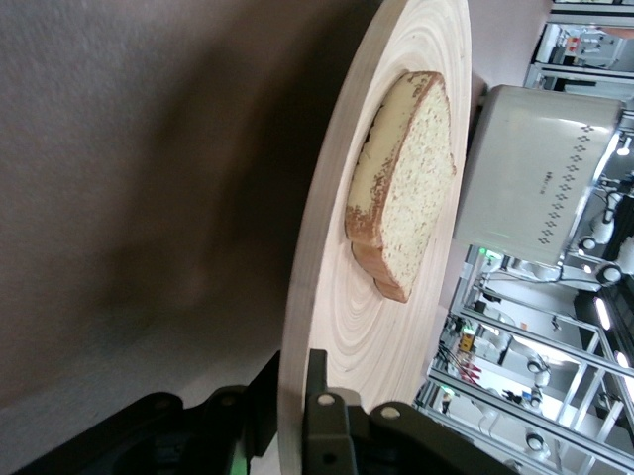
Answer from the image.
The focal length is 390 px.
Along the camera's depth axis, how much farther is the spot at pixel <485, 145> than the spot at pixel <11, 347>? In inches, please. Just the number.
18.4
Along the camera's depth axis, how much farther is the spot at pixel <441, 247> than the spot at pixel <130, 322>? In inches, please. Just the number.
8.9
Along the camera's depth axis, how much farther is the spot at pixel <126, 399> than the spot at pixel <27, 243>? In inches, please. Just the number.
1.7
